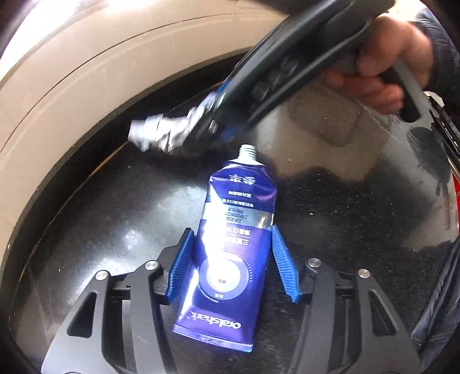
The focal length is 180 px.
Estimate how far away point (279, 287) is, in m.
0.109
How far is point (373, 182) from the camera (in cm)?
15.0
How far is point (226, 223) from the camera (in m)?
0.114
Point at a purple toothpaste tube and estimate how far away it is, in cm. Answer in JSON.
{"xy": [222, 292], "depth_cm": 9.3}
